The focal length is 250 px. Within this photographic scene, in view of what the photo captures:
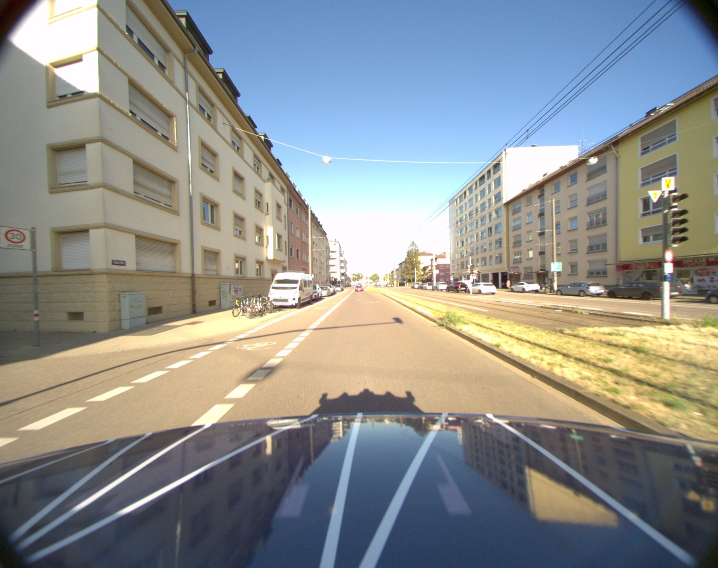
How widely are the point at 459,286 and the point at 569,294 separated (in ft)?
40.8

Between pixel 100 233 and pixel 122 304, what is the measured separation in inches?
101

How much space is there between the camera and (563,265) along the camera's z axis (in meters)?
32.5

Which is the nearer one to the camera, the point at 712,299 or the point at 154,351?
the point at 154,351

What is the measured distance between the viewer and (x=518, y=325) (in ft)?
30.2

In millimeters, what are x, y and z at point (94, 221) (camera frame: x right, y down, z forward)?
(-9332, -2278, 8831)

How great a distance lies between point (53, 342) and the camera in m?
8.33

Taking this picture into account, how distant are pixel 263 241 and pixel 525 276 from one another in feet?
129

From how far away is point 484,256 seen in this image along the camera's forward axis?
173ft

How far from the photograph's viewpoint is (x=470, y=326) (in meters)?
9.17

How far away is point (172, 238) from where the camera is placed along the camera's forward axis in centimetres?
1206

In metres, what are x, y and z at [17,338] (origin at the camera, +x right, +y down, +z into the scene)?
(-12.30, 1.86, 9.05)

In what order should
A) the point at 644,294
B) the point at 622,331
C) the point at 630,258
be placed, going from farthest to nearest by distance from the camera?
the point at 630,258 → the point at 644,294 → the point at 622,331

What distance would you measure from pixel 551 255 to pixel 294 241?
35121 millimetres

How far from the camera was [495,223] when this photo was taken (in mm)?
47949

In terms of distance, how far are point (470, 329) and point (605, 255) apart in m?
29.5

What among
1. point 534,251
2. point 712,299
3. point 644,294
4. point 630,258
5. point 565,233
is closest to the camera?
point 712,299

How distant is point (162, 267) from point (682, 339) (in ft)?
60.3

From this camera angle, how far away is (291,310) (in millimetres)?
16758

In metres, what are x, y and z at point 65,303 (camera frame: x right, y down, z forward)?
(-10.76, 0.61, 9.21)

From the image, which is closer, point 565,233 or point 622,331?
point 622,331

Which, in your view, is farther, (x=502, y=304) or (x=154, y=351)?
(x=502, y=304)

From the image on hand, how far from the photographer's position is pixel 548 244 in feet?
115
